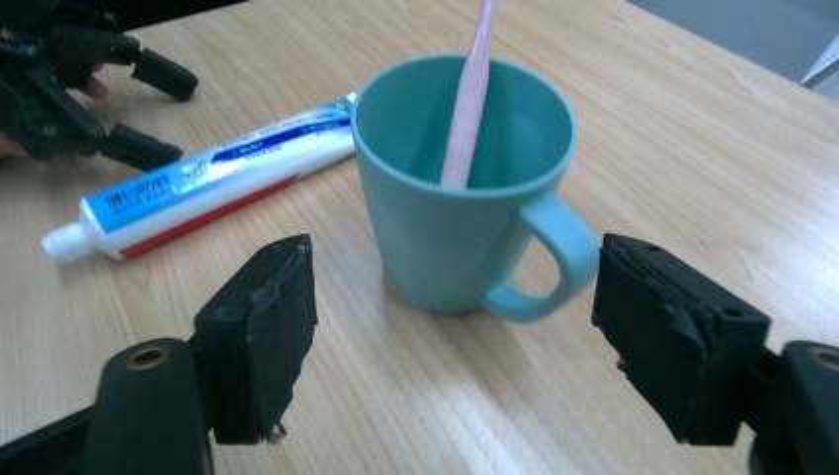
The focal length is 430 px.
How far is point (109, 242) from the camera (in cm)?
22.2
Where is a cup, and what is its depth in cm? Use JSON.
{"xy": [452, 232], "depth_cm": 16.1}
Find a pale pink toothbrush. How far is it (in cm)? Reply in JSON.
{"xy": [475, 68], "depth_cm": 18.5}
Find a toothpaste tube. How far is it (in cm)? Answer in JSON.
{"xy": [155, 206], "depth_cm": 23.0}
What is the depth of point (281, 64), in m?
0.369
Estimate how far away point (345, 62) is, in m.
0.371
